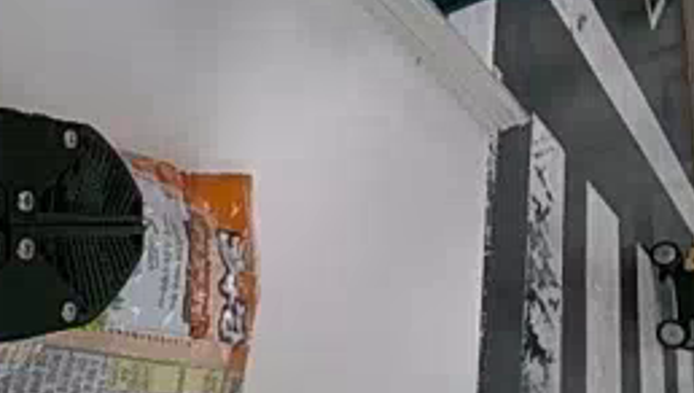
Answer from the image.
Input: Depth estimate for the point at (679, 141), please. Measure in feet.
Output: The point at (679, 141) appears at a camera distance of 18.7 ft.
Input: Seen from the camera, which is farther off, the point at (614, 203) or the point at (576, 356)?
Output: Checking the point at (614, 203) against the point at (576, 356), the farther from the camera turns out to be the point at (614, 203).
Input: Is the point at (552, 353) located more distant from the camera compared to the point at (447, 273)? (Y/N)
Output: Y.
Input: Which is nearer to the camera, would you say: the point at (394, 275) or the point at (533, 36)?
Output: Between the point at (394, 275) and the point at (533, 36), the lens is nearest to the point at (394, 275).
Input: How far does the point at (552, 353) sit from the point at (447, 273), in feet?
Output: The real-world distance between the point at (447, 273) and the point at (552, 353) is approximately 7.6 ft.
